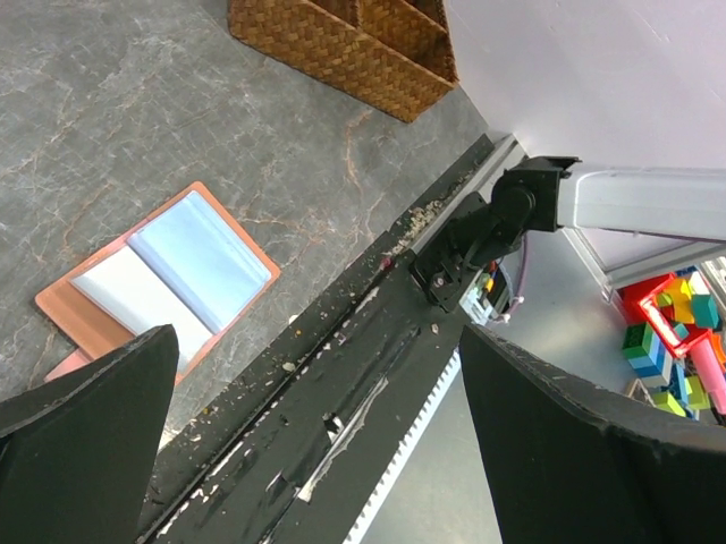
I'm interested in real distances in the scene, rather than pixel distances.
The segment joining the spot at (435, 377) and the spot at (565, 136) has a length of 0.485 m.
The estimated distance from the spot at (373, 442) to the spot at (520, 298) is 0.313 m.
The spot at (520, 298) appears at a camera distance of 0.643 m.
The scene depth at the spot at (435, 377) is 0.498 m.
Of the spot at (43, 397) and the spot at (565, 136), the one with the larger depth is the spot at (565, 136).
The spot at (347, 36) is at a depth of 0.499 m.
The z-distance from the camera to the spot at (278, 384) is 0.393 m.
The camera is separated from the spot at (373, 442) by 0.422 m.
